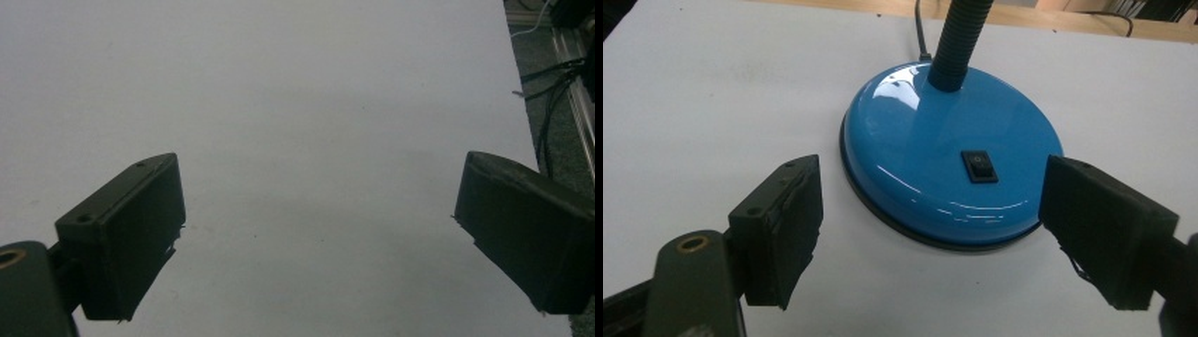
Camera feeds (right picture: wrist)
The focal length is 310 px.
Is the camera more than 10 centimetres away from the spot at pixel column 835, row 286?
yes
If I'm looking through this camera, how far away is the spot at pixel column 788, row 141?
around 18.6 centimetres
distance camera the spot at pixel column 1040, row 158
around 18.1 centimetres
